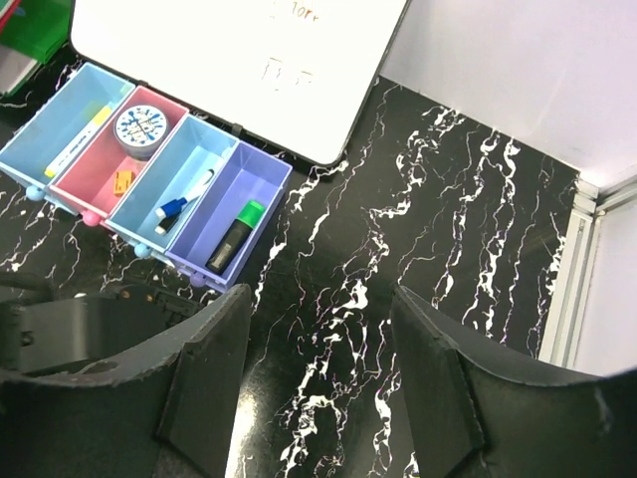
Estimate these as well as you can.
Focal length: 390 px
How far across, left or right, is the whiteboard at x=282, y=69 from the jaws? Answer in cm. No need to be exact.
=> 5 to the left
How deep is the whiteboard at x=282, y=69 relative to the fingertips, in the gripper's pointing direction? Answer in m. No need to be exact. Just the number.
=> 0.42
